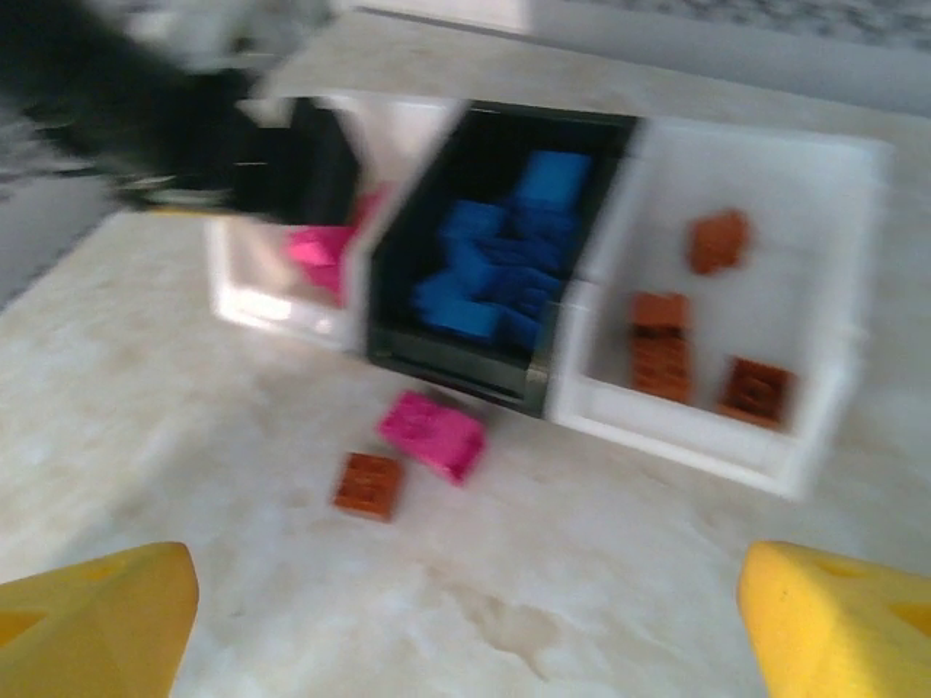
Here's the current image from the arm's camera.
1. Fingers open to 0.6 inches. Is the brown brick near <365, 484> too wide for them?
Yes
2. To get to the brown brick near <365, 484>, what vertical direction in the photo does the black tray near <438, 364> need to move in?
Down
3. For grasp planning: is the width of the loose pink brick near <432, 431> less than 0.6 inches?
No
